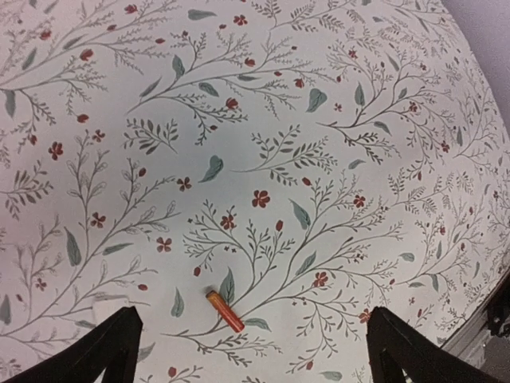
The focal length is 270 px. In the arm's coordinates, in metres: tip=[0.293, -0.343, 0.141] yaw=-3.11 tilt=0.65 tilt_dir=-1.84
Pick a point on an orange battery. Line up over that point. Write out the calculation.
Orange battery: at (213, 297)
Going straight down, the gripper lands at: (218, 277)
Gap right in the picture ≈ -0.005 m
Gap up in the picture ≈ -0.016 m
Picture right, in the arm's axes = (cos(yaw), sin(yaw)) = (cos(-3.11), sin(-3.11)) = (-1.000, -0.032)
Picture up, in the arm's axes = (-sin(yaw), cos(yaw)) = (0.032, -1.000)
Move = gap right * picture right + gap up * picture up = -0.005 * (-1.000, -0.032) + (-0.016) * (0.032, -1.000) = (0.004, 0.016) m
Goal = tip + move = (0.293, -0.343) + (0.004, 0.016) = (0.297, -0.327) m
Distance to move = sqrt(0.004^2 + 0.016^2) = 0.016 m
Lined up already (within 0.02 m)? 0.016 < 0.02, so yes
